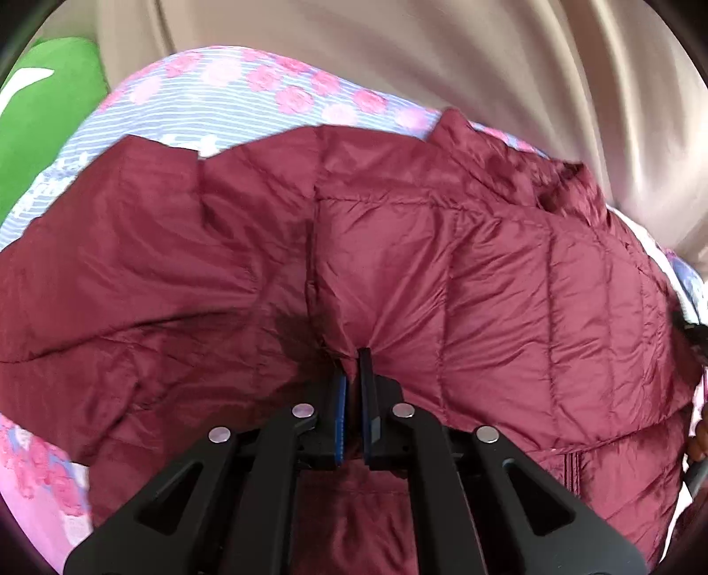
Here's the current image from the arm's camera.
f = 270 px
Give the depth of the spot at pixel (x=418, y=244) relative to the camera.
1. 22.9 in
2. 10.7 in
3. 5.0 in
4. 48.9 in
3.

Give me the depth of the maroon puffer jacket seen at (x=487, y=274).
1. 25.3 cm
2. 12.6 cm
2.

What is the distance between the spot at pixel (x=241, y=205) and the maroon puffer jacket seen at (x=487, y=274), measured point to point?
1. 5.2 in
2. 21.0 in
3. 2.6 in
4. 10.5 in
1.

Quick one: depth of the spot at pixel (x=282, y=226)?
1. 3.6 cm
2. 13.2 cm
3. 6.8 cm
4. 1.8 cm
2.

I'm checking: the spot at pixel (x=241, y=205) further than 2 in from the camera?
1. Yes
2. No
1.

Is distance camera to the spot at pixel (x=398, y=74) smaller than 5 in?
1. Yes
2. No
2.

